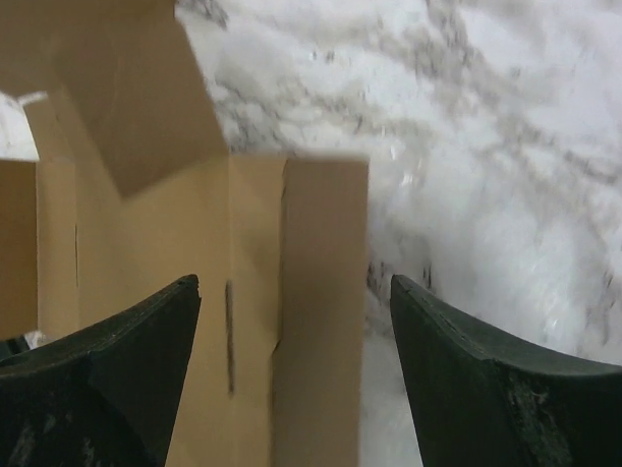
Judging by eye, the point at (583, 184) is 239 mm from the camera.
The point at (570, 209) and the point at (583, 184) sit about 16 mm from each other.
The depth of the point at (450, 327) is 92 mm.
From the camera's viewpoint, the farther of the point at (491, 233) and the point at (198, 6) is the point at (198, 6).
The estimated depth of the point at (570, 209) from the camera is 242 mm.
A string stretched from the point at (409, 447) to the point at (491, 233) would measure 155 mm.
The estimated depth of the point at (409, 447) from the camera is 271 mm.
